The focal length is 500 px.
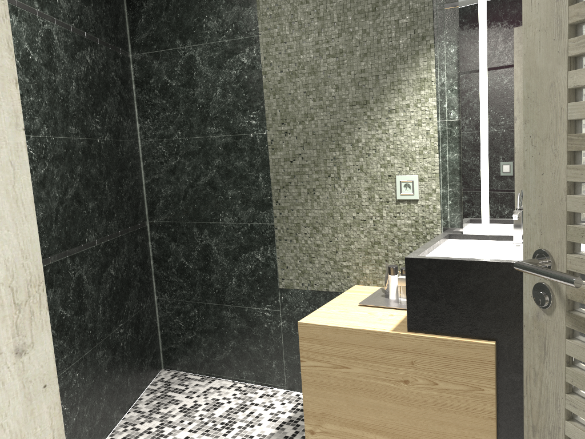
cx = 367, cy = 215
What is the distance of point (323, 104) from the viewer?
9.22 feet

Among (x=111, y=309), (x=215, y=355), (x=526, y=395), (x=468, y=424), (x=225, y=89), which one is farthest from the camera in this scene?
(x=215, y=355)

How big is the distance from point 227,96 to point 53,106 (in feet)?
3.12

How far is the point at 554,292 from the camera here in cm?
115

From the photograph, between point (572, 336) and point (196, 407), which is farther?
point (196, 407)

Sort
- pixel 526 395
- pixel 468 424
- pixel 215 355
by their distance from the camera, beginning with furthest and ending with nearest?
pixel 215 355, pixel 468 424, pixel 526 395

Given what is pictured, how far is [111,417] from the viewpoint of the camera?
2.79 m

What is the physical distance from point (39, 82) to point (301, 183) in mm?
1356

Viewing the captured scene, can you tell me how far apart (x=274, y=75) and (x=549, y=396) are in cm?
233

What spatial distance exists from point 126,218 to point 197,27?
1.27m

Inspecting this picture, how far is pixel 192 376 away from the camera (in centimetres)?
346

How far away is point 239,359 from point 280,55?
1.95 m

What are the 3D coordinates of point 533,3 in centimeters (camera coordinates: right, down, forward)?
(38, -48, 113)

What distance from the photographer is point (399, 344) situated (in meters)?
2.11

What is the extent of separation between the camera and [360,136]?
2.74 metres

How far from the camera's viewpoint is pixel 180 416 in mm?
2922

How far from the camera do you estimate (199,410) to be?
2.99 meters

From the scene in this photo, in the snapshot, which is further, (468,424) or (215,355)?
(215,355)

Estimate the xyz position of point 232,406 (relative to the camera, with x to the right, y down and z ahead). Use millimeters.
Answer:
(-816, 1152, 3023)

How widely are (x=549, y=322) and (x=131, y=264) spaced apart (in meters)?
2.77

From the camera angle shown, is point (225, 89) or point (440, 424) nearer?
point (440, 424)

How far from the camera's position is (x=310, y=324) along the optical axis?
89.7 inches

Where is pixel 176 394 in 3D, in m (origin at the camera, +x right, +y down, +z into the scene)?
(-1.23, 1.15, 3.21)
